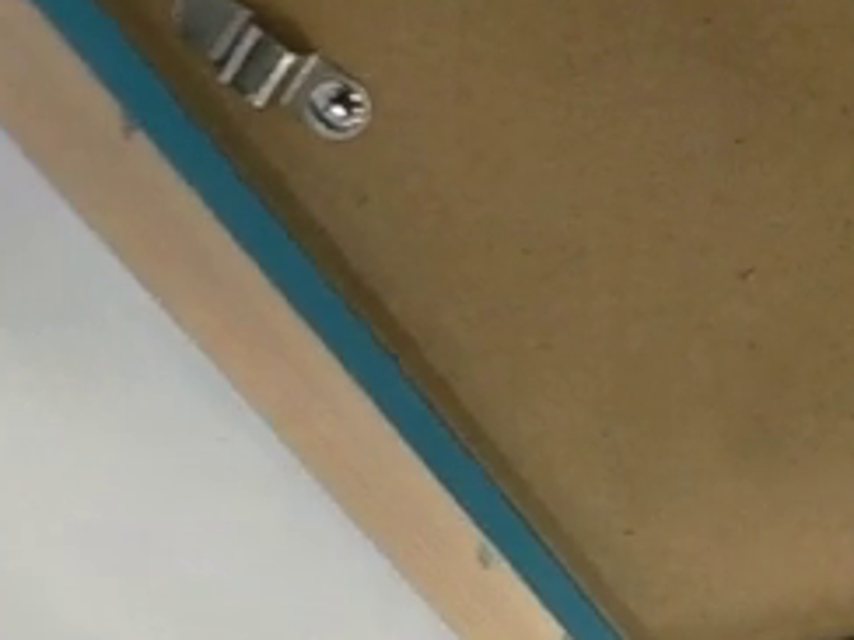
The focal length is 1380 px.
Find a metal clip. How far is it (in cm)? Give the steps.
Location: (274, 75)
Opposite edges: (175, 5), (363, 132)
Size in pixels = √((363 - 175)² + (132 - 5)²) = 227 px
Physical size ≈ 2.3 cm
Distance from the camera = focal length × physical size / size in pixels = 1380 × 2.3 / 227 = 14.0 cm
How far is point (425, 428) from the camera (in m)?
0.167
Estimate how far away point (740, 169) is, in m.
0.136
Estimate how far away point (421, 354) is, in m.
0.165
